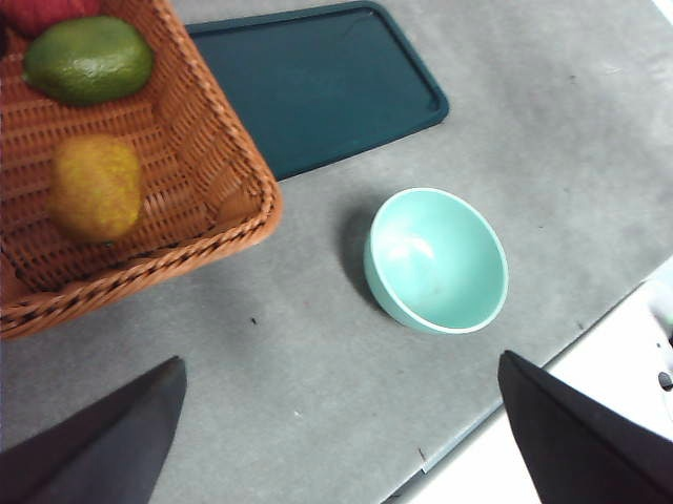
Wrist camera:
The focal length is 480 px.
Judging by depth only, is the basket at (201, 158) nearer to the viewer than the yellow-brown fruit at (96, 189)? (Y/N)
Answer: N
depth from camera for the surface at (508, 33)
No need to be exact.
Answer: 0.62 metres
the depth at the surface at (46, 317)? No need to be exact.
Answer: 0.25 metres
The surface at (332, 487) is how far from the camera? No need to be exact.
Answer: 0.32 metres
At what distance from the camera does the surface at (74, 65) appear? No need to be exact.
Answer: 0.31 metres
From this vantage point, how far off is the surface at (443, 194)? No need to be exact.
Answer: 0.40 metres
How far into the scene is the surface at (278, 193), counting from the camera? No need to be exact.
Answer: 0.32 metres
